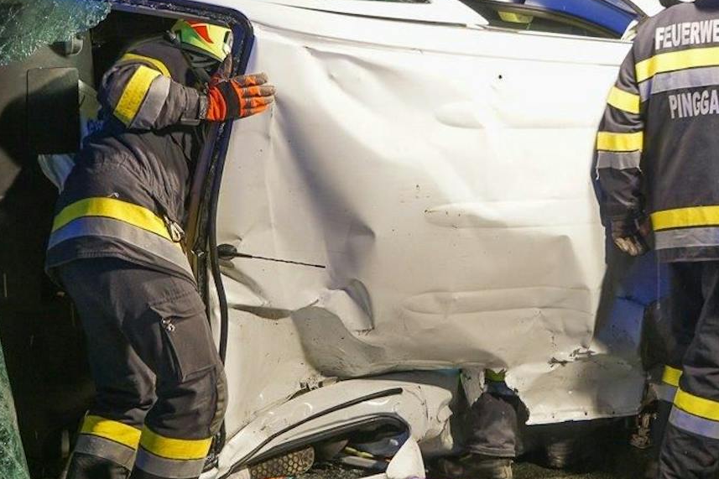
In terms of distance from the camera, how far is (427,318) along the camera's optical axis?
3.79 metres

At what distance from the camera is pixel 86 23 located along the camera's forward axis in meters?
3.46

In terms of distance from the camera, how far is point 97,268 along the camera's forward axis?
341 cm

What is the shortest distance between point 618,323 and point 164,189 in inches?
61.8

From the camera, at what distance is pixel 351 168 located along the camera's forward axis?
357 centimetres

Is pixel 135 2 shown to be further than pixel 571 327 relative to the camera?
No

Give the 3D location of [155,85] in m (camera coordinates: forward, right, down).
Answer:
(3.34, -0.55, -0.41)

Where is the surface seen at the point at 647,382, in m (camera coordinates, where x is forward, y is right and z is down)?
(4.35, 0.98, 0.49)

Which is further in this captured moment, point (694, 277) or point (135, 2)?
point (694, 277)

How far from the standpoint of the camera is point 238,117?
3423 mm

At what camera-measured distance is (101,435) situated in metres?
3.54

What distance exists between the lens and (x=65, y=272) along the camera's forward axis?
3.45 meters

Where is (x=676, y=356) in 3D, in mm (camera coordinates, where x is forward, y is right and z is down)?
(4164, 1039, 384)

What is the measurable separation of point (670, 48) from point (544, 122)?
50 cm

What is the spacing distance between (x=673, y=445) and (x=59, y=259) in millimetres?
1997

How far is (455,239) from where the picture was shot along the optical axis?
3.73 meters

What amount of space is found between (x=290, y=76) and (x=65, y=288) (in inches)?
33.7

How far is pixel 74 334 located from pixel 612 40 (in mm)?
1987

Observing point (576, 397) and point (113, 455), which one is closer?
point (113, 455)

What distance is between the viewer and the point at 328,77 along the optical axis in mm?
3529

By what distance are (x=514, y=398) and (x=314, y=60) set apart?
4.46ft
